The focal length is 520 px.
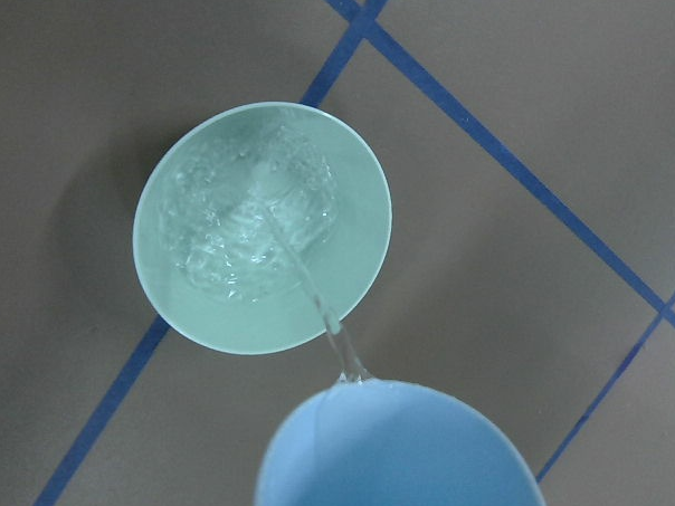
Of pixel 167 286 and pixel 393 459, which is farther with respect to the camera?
pixel 167 286

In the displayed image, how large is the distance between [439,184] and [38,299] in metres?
0.225

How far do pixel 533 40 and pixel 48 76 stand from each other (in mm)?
258

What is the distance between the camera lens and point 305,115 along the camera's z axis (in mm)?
223

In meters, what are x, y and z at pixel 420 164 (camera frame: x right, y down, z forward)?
(0.049, -0.052, 0.303)

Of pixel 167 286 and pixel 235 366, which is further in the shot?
pixel 235 366

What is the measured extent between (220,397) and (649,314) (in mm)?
378

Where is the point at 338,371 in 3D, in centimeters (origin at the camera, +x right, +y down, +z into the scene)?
(0.0, 7.6, 33.3)

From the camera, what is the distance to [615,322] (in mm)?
438

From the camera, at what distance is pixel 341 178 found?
0.265 metres

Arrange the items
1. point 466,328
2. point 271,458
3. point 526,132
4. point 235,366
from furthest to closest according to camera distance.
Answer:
point 466,328 > point 526,132 > point 235,366 > point 271,458

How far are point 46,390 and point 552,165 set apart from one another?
329 mm

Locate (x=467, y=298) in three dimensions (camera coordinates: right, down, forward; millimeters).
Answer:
(90, 32, 356)

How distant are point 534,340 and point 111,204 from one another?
317 millimetres

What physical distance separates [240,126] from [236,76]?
0.092 feet

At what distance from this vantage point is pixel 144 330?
10.69 inches

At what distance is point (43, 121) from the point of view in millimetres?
219

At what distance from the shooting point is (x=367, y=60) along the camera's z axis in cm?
26.7

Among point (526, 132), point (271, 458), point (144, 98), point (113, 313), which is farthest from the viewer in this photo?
point (526, 132)

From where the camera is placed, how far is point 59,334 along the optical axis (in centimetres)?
25.5

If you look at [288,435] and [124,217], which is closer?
[288,435]

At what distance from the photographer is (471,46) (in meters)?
0.288

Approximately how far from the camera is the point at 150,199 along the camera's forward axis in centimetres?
21.2
